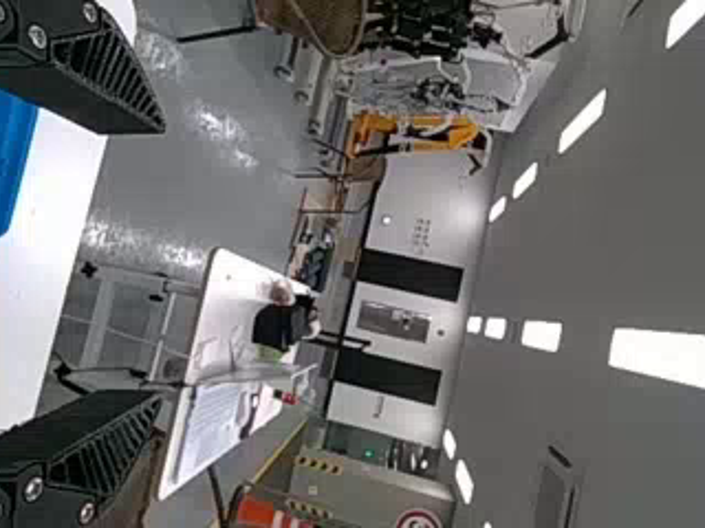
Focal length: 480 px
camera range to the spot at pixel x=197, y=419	116 centimetres.
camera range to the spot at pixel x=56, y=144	48 centimetres.
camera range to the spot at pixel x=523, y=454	478 centimetres.
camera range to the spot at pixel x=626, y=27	450 centimetres.
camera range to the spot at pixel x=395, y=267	887 centimetres.
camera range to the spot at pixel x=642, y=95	388 centimetres.
